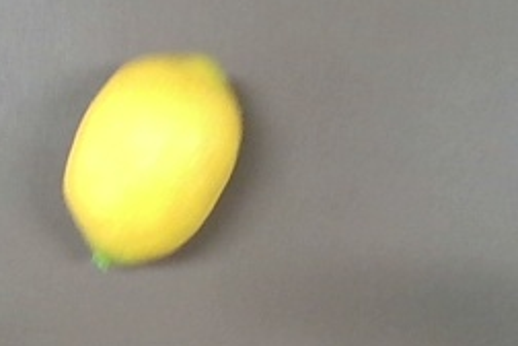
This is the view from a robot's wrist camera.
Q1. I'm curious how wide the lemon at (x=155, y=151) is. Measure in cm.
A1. Around 5.9 cm

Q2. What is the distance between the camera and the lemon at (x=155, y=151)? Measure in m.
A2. Around 0.291 m

